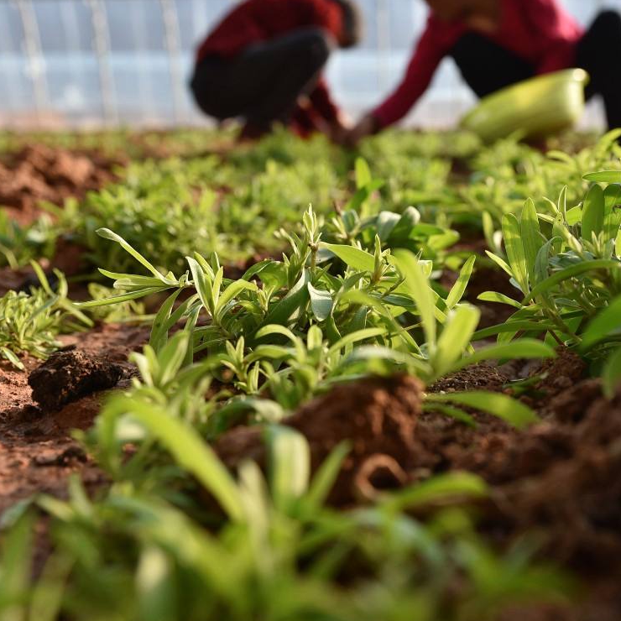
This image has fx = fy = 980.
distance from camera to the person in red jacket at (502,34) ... 3.88 meters.
